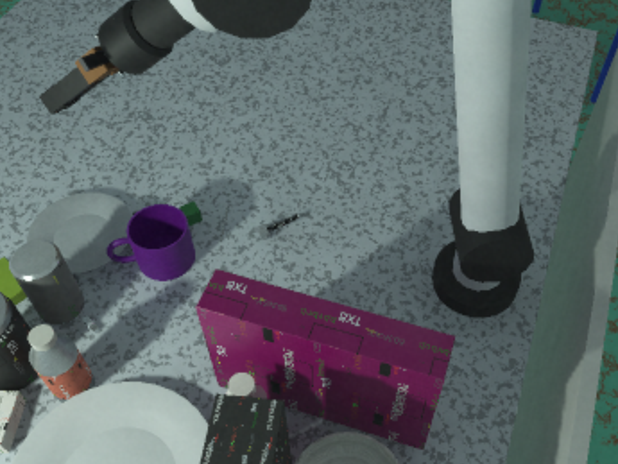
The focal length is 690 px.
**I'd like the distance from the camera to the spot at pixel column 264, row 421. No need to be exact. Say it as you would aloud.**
Sixty-nine centimetres.

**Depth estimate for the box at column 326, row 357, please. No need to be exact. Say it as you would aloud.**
Seventy-seven centimetres.

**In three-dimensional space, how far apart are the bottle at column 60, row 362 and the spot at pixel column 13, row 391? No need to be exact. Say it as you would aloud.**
Eleven centimetres.

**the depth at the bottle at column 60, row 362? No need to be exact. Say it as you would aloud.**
Eighty-six centimetres.

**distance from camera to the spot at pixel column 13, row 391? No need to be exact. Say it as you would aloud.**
Ninety-one centimetres.

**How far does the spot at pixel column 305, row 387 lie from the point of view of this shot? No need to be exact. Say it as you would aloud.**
Eighty-five centimetres.

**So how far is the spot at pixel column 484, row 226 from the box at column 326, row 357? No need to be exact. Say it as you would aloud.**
Twenty-seven centimetres.

